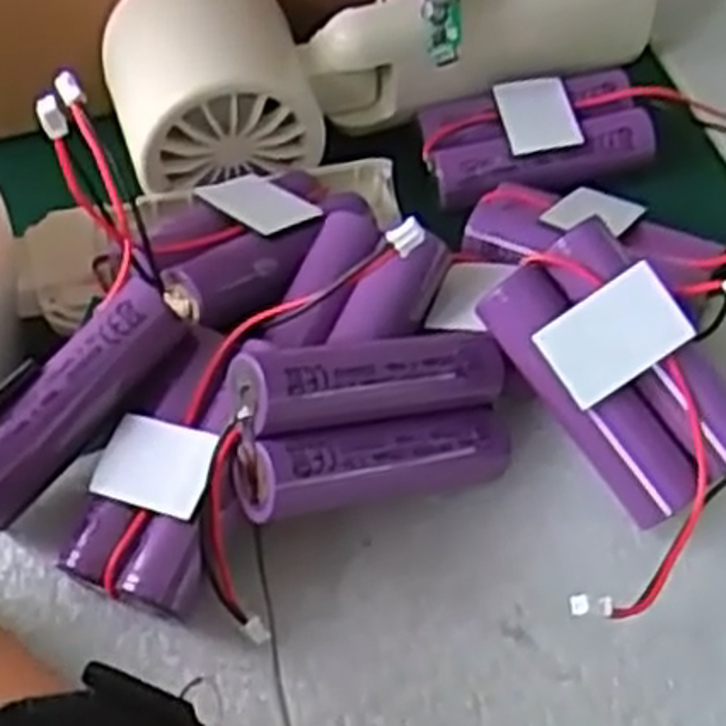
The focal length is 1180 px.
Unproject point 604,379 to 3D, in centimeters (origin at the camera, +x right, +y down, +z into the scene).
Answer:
(5.3, 0.4, 26.1)

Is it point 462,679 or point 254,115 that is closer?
point 462,679

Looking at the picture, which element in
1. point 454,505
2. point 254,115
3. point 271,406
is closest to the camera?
point 271,406

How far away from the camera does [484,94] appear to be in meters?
0.363

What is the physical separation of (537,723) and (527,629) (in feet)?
0.073

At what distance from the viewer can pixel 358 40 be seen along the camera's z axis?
13.77 inches

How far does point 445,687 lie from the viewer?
25.7cm

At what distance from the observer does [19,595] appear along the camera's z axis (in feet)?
0.911

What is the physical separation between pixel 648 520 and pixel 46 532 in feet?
0.476

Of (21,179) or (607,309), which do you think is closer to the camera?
(607,309)

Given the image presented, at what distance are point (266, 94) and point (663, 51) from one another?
0.476 ft

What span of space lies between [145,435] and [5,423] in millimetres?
31

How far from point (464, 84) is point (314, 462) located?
0.517 ft

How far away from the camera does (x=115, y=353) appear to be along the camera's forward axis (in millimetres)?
270

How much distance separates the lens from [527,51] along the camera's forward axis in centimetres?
36.0

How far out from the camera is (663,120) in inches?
13.94

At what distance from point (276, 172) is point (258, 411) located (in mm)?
114

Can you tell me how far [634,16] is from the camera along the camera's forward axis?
37.0cm

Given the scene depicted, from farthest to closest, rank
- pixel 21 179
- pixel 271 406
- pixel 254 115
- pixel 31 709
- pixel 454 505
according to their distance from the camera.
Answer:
1. pixel 21 179
2. pixel 254 115
3. pixel 454 505
4. pixel 271 406
5. pixel 31 709

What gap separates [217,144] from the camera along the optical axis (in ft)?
1.101

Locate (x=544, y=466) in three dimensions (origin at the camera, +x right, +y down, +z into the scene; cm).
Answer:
(4.5, 2.5, 29.0)

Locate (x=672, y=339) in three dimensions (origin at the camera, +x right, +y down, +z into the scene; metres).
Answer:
(0.068, -0.005, 0.261)

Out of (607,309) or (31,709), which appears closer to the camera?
(31,709)
